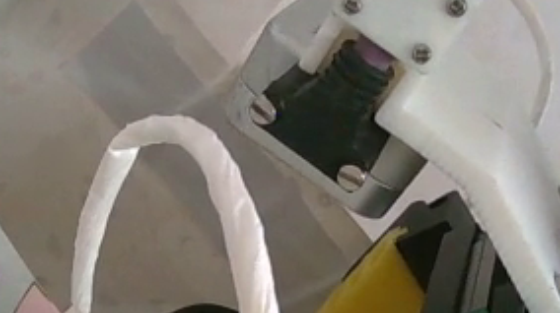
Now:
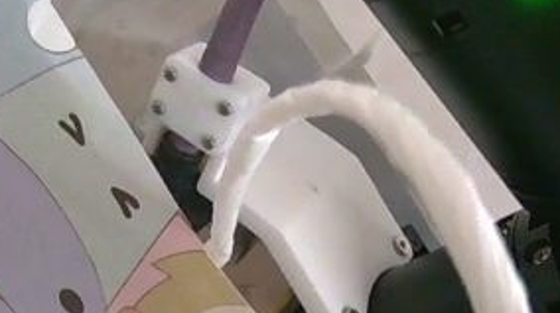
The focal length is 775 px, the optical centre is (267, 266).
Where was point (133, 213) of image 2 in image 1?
out of view
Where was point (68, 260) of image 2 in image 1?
out of view
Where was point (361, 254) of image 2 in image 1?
moved
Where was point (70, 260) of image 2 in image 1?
out of view
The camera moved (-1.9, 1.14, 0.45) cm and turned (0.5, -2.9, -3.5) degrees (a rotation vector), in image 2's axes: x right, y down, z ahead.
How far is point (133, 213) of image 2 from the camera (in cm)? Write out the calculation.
Same point in image 1: out of view, so can't triangulate
Depth by eye ~ 14.0 cm
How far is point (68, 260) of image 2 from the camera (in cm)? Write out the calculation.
Same point in image 1: out of view, so can't triangulate
Depth by eye ~ 15.2 cm
